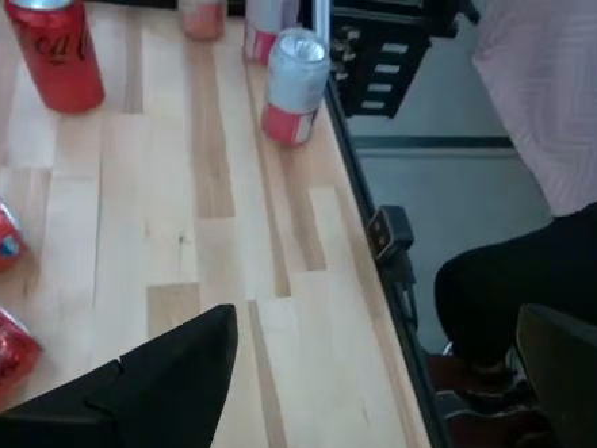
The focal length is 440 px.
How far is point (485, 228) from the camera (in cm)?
183.4
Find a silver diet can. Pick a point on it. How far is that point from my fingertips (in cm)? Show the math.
Where the fingertips would meet: pixel (379, 324), depth ≈ 11.0 cm
Silver diet can: pixel (299, 61), depth ≈ 45.4 cm
Ahead = object depth − fingertip depth = 45.4 − 11.0 = 34.4 cm
Right of the fingertips ≈ -5.0 cm
Down from the fingertips ≈ -21.2 cm
Straight-line distance = √(ahead² + right² + down²) = √(34.4² + (-5.0)² + (-21.2)²) = 40.7 cm
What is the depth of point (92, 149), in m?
0.47
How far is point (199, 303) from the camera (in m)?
0.41
